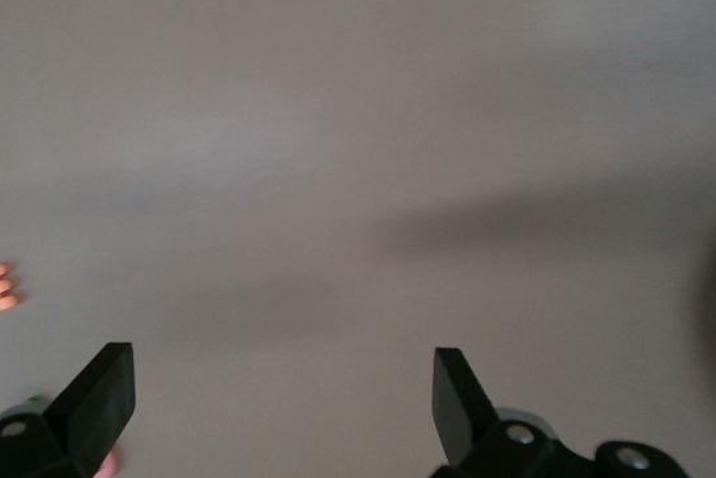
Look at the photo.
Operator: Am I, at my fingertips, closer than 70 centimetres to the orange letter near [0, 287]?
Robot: yep
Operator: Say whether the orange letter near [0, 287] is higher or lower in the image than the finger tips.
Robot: higher
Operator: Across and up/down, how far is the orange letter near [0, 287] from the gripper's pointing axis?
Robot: left by 21.1 centimetres and down by 3.0 centimetres
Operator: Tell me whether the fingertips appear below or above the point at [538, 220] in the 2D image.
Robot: below
